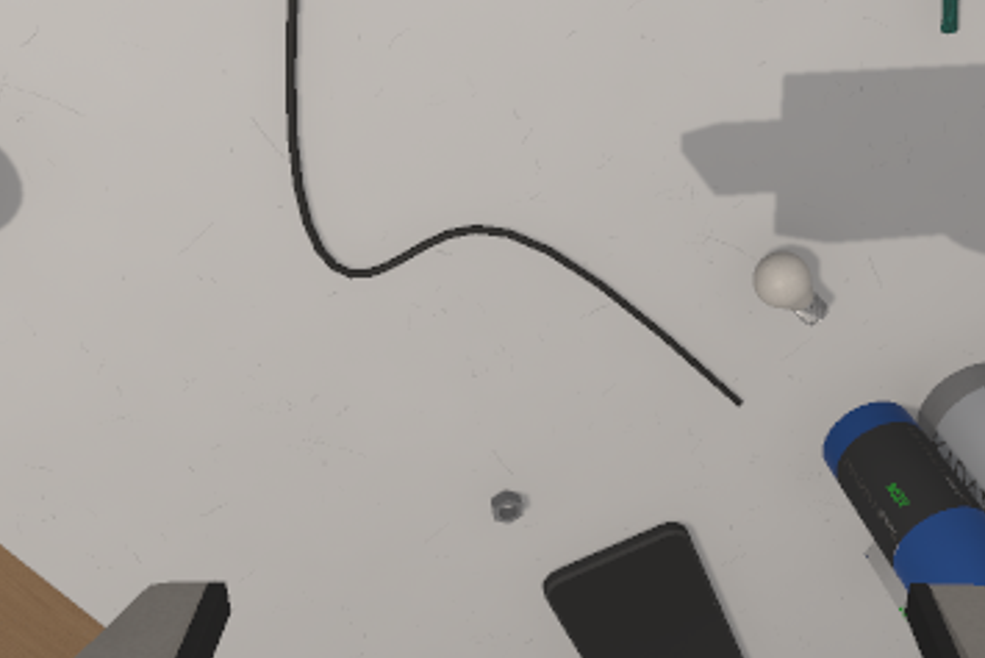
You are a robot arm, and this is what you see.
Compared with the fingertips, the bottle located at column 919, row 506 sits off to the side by 0.147 m right.
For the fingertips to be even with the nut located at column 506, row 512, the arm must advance 0.271 m.
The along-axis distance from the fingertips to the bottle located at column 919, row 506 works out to 0.245 m.
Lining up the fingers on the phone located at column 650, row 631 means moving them 0.045 m right and 0.286 m down.
